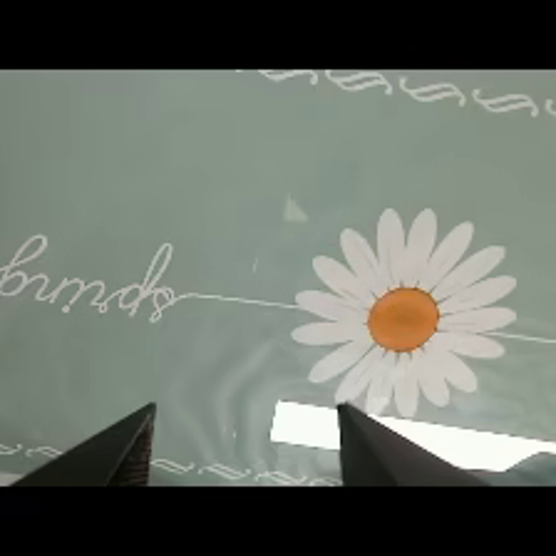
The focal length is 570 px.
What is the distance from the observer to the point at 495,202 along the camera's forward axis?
29.1 cm

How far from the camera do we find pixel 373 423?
0.175m

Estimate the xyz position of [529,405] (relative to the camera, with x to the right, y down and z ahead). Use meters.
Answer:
(0.168, 0.056, 0.332)

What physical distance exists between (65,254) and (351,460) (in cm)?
19.1

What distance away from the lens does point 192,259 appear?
11.88 inches

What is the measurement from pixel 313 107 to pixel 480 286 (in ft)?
0.426

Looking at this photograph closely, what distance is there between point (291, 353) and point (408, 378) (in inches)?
2.72

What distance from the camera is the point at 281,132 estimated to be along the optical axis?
0.917ft

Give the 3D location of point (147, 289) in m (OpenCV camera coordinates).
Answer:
(-0.050, -0.011, 0.307)

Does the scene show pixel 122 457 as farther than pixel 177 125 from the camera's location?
No

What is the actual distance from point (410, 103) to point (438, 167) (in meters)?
0.035

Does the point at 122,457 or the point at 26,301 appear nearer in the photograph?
the point at 122,457

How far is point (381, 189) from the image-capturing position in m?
0.289

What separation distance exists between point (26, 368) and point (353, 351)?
0.186 meters

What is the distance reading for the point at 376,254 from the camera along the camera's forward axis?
30.0cm

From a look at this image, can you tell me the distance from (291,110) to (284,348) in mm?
127

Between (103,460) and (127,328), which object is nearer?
(103,460)

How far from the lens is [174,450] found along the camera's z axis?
0.345m

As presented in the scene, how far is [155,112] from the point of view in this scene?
0.276 m

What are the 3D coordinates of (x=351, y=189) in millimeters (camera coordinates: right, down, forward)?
(56, -61, 289)

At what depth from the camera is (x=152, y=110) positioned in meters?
0.275
